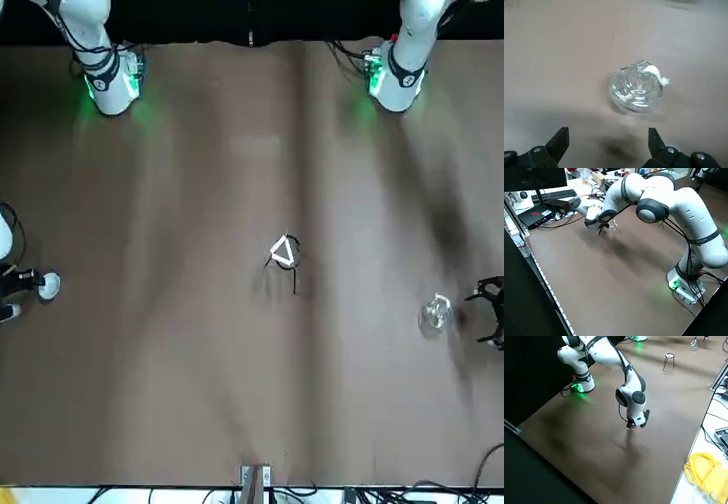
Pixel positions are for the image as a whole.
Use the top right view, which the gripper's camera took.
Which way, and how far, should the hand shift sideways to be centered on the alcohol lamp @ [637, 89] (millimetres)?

right: 39 millimetres

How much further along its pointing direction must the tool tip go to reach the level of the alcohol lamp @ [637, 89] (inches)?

2.2 inches

